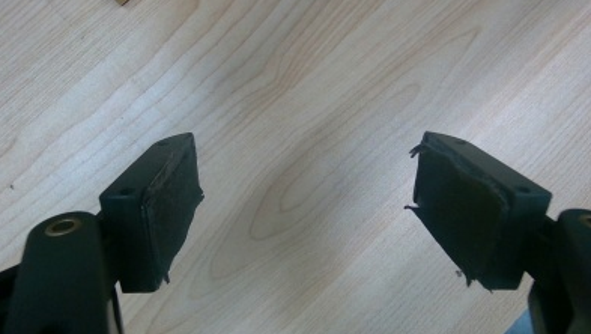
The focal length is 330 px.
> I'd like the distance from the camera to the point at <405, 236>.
About 177 mm
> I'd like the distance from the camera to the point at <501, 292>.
About 176 mm
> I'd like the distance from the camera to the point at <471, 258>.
About 84 mm
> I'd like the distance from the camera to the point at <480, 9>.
About 190 mm
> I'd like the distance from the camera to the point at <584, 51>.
About 190 mm
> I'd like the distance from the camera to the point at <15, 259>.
About 167 mm
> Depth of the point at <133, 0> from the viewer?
About 180 mm
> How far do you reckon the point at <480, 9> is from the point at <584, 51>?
About 63 mm
